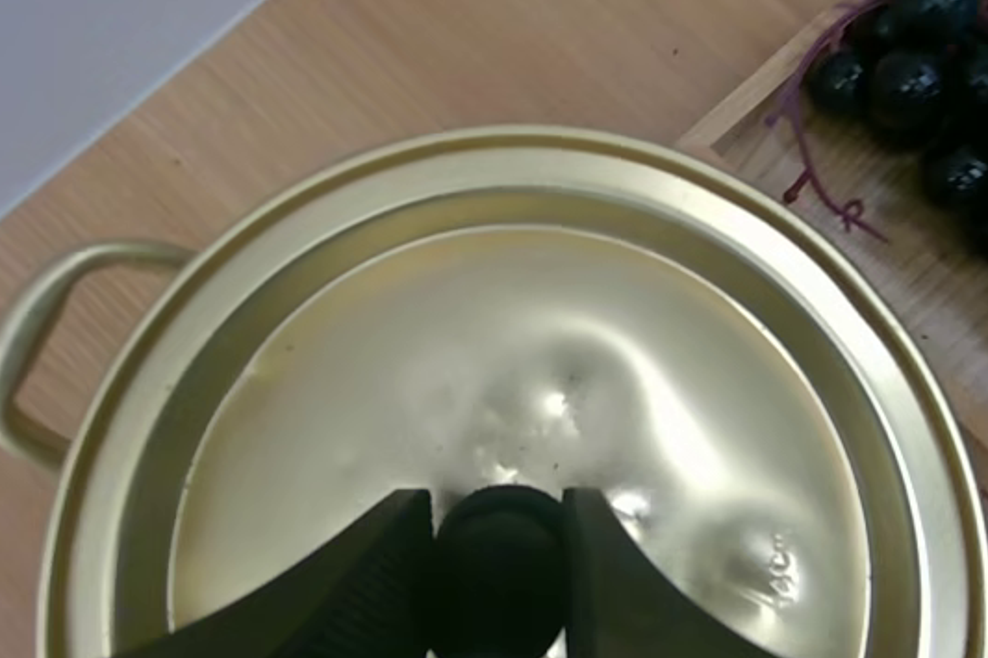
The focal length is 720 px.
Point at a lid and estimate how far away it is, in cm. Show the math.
Pixel: (547, 308)
Opposite edges: (109, 376), (972, 484)
Apparent span = √((972 − 109)² + (484 − 376)²) = 870 px
True span ≈ 16.7 cm
Distance from the camera = focal length × true span ÷ apparent span = 720 × 16.7 ÷ 870 = 13.8 cm
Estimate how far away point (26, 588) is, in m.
0.217
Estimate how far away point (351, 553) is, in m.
0.097
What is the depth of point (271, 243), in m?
0.144
